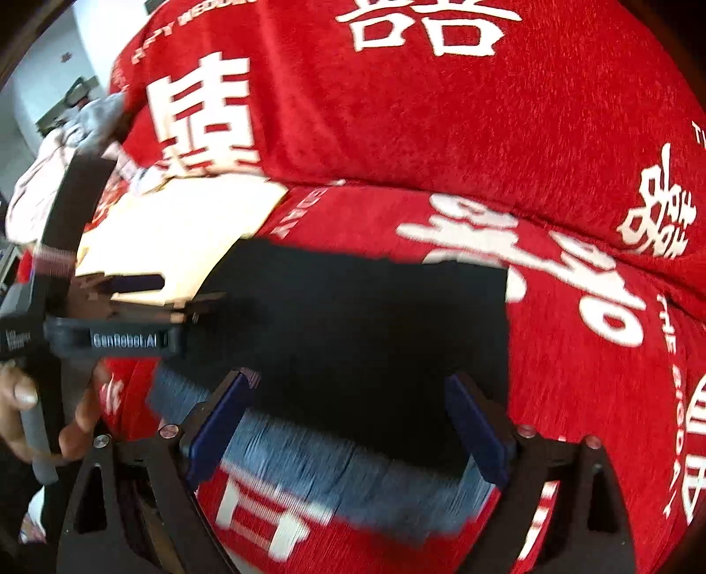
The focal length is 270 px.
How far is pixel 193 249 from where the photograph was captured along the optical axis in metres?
0.370

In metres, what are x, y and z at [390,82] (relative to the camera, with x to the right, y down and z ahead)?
(0.054, -0.275, 0.259)

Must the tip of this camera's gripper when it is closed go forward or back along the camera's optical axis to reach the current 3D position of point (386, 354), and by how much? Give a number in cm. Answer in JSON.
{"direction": "forward", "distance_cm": 3.5}

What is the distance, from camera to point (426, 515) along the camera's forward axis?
0.103 meters

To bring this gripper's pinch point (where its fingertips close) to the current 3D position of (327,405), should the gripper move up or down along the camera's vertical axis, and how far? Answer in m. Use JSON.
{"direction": "down", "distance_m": 0.025}

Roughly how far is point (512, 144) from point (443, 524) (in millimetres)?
367

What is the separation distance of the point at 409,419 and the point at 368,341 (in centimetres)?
5.6

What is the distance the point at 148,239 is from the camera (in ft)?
1.341

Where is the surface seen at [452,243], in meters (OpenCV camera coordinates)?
(0.125, -0.067, 0.300)

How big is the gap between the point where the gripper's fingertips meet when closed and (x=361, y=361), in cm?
3.6

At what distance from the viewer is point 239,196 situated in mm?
437

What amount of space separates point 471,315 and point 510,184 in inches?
9.37

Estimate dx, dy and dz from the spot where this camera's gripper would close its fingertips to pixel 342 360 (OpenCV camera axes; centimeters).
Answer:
(-0.4, 0.1, 3.8)

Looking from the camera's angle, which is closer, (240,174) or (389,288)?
(389,288)

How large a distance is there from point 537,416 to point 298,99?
0.491m

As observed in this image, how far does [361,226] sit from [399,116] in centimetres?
15.9

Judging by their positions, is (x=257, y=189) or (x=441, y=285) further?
(x=257, y=189)

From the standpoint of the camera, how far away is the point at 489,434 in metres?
0.068

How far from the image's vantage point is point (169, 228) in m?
0.414

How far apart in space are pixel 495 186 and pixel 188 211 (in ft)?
1.696

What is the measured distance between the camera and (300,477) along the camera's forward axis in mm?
132

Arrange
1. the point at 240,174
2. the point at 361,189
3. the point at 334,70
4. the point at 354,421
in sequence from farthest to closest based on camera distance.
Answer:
the point at 240,174
the point at 361,189
the point at 334,70
the point at 354,421

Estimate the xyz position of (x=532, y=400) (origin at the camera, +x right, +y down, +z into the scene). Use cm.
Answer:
(15.5, 8.3, 17.7)

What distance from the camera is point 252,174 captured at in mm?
484

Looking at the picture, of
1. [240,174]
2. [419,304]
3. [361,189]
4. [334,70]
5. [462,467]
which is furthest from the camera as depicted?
[240,174]

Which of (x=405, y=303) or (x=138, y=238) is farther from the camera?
(x=138, y=238)

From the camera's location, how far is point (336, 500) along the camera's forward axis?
120mm
